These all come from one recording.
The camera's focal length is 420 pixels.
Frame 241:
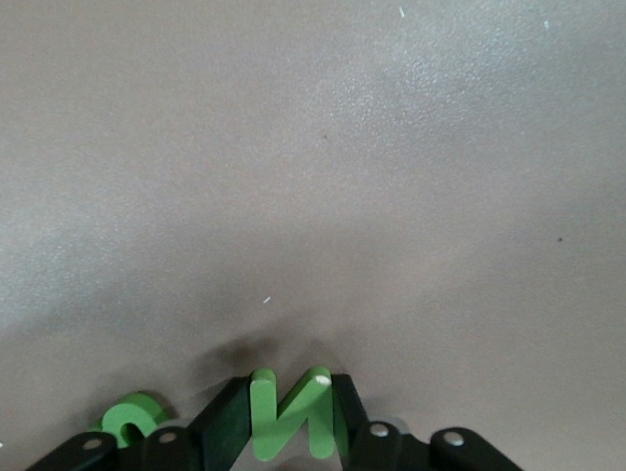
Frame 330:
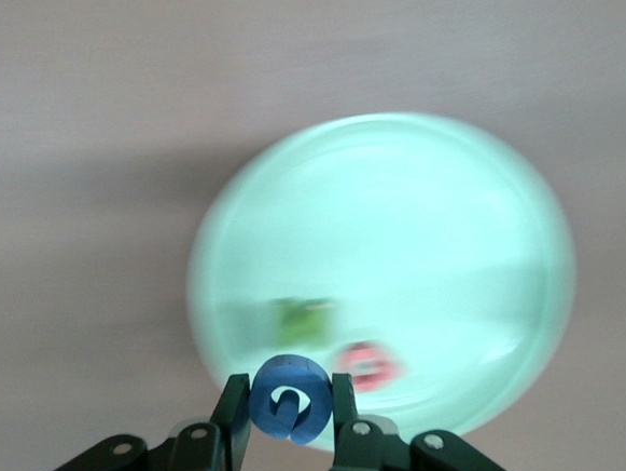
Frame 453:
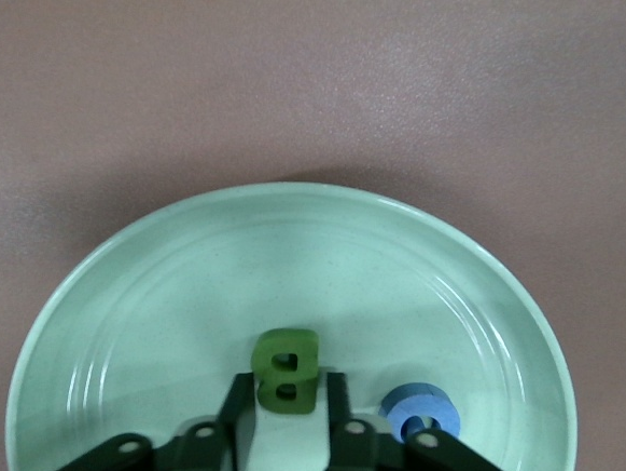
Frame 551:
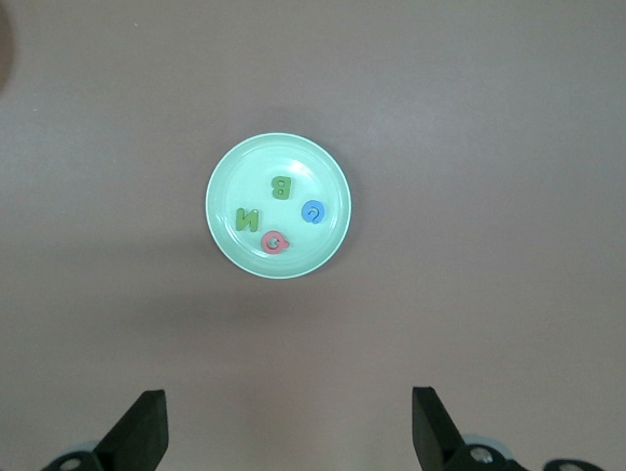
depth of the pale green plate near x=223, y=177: 22.8 inches
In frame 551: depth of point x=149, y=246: 23.8 inches
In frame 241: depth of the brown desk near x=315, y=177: 5.7 inches
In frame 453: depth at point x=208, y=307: 6.1 inches
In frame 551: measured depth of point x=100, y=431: 25.7 inches
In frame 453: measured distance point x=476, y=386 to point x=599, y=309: 2.2 inches
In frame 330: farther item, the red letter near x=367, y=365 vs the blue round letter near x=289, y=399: the red letter
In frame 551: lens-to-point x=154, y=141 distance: 23.0 inches
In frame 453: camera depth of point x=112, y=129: 5.8 inches
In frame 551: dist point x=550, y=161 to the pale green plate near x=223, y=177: 17.9 inches
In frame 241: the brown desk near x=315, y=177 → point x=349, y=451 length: 3.4 inches
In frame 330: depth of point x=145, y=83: 8.8 inches
